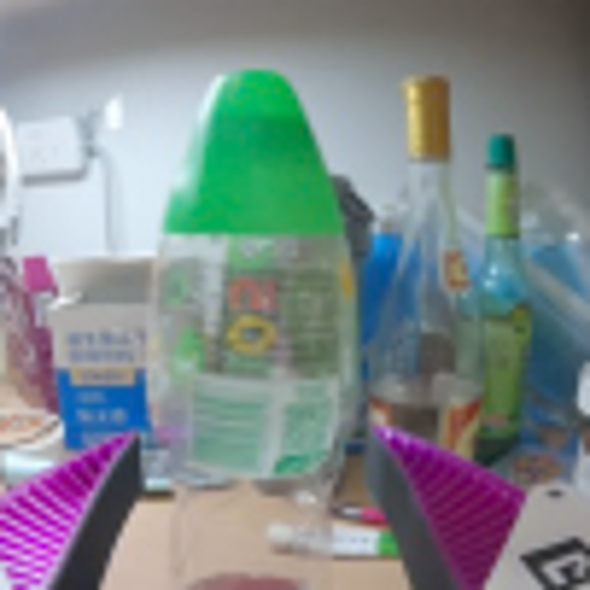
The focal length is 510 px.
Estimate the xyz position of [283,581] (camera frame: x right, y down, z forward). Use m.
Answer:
(-0.002, 0.088, 0.139)

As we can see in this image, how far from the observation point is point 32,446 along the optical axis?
365 mm

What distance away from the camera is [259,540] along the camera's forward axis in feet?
0.445

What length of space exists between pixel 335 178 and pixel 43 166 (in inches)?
19.00

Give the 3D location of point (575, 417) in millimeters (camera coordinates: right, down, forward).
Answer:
(245, 112, 389)

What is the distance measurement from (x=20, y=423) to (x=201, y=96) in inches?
16.99

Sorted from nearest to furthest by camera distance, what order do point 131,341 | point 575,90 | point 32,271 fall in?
point 131,341 → point 32,271 → point 575,90

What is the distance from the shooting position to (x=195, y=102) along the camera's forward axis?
0.593m

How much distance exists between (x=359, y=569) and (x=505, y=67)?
549mm

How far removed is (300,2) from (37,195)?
43.9 cm

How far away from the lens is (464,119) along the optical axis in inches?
21.76

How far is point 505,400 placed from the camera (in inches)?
13.54

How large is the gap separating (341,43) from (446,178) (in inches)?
13.62

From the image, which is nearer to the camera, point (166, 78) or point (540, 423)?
point (540, 423)

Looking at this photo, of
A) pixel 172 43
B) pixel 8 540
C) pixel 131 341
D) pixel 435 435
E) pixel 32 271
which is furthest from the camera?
pixel 172 43

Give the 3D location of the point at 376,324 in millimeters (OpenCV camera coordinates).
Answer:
(53, 19, 329)

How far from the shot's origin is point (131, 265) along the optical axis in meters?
0.382

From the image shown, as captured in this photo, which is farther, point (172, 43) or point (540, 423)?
point (172, 43)

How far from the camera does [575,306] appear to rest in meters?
0.342

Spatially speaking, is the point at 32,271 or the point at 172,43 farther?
the point at 172,43

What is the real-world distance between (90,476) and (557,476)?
1.018 feet

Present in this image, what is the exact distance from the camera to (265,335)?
123mm

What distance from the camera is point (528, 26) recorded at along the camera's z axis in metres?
0.519
